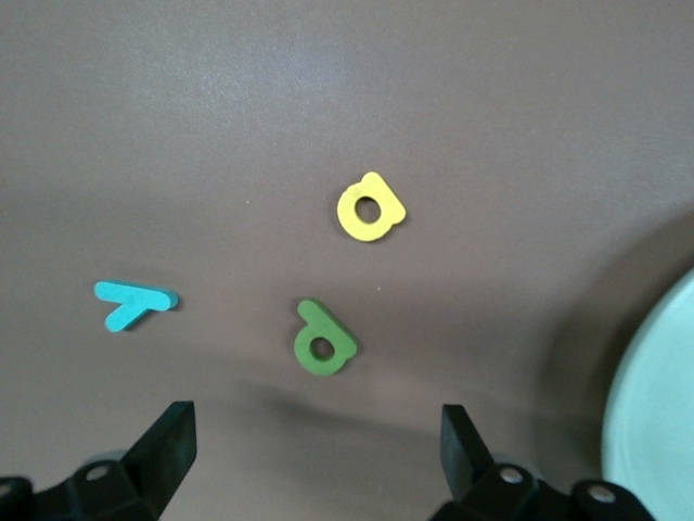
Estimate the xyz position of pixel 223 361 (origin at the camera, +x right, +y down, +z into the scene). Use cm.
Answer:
(-5.8, 4.6, 19.4)

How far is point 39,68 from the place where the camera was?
18.1 centimetres

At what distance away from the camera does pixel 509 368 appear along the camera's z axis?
186 millimetres

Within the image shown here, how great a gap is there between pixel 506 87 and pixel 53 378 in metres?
0.24

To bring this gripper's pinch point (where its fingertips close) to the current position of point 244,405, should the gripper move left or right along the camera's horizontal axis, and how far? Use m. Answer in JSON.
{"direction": "left", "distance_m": 0.039}

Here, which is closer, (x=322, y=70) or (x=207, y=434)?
(x=322, y=70)

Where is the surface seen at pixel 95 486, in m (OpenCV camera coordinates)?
(-0.061, 0.054, 0.101)

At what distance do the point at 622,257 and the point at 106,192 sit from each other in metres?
0.23

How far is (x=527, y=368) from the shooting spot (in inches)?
7.31

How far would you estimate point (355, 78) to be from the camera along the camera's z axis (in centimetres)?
17.4

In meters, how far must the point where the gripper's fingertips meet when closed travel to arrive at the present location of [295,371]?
0.03

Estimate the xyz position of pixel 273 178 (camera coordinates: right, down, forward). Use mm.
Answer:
(-33, -36, 182)

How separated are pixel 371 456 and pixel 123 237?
15.3 cm

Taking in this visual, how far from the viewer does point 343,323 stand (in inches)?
7.42

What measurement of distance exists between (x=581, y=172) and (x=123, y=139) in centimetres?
19.7

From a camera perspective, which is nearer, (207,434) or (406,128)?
(406,128)

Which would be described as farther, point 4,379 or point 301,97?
point 4,379

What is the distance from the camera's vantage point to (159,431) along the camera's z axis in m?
0.13

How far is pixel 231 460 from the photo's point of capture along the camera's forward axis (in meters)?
0.20

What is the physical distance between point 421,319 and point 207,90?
0.14 metres

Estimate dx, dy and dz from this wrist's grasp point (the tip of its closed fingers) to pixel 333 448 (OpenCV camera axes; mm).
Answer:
(3, 28, 33)

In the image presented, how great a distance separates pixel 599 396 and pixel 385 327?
10.0cm

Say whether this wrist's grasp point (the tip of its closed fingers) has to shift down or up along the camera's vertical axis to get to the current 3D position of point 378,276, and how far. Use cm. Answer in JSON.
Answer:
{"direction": "up", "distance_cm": 5.4}

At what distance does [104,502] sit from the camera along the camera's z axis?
96 millimetres

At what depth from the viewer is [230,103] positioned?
179 millimetres
